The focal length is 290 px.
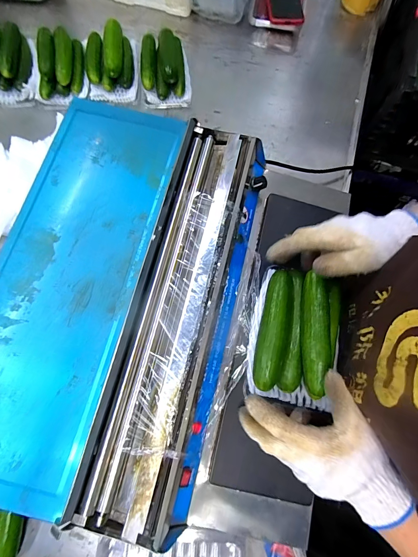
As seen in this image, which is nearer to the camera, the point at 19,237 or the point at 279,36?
the point at 19,237

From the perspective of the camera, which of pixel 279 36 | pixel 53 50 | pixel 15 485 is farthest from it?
pixel 279 36

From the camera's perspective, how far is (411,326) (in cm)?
24.6

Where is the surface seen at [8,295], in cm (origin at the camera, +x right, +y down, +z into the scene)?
(-22.9, 2.0, 33.6)

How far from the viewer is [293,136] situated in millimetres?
625

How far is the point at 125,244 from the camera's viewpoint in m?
0.360

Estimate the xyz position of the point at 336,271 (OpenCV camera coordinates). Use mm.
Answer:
(138, -8, 318)

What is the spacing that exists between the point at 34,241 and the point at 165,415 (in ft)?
0.836

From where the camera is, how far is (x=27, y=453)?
0.297 metres

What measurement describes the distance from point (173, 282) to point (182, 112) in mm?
459

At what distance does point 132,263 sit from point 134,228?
1.80 inches

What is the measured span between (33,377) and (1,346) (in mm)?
50

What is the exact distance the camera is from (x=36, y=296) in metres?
0.338

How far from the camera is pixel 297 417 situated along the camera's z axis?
1.169 feet

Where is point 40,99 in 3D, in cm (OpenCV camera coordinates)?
(-34.7, -36.8, 60.5)

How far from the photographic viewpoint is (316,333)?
325 millimetres

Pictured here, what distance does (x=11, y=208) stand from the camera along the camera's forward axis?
0.478 m

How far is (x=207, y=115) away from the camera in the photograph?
2.065 ft

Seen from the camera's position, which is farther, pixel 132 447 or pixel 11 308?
pixel 11 308

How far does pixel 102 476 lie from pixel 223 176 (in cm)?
36.6

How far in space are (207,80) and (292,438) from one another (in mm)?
701

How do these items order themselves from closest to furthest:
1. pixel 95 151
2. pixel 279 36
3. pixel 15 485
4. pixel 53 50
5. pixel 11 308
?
pixel 15 485 < pixel 11 308 < pixel 95 151 < pixel 53 50 < pixel 279 36
